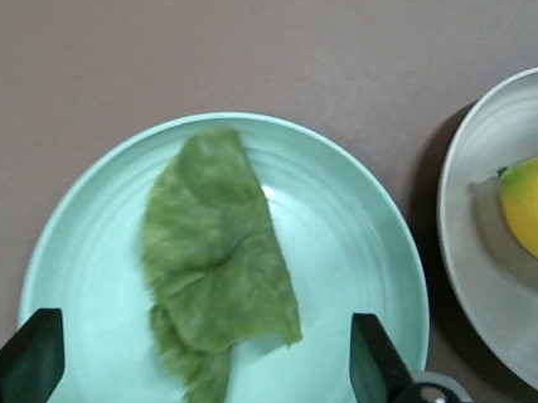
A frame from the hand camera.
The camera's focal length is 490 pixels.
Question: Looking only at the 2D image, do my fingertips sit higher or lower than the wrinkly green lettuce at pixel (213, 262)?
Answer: lower

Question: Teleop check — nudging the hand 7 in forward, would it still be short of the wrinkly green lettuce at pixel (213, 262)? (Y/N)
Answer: N

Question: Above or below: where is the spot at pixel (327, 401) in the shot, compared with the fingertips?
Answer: below

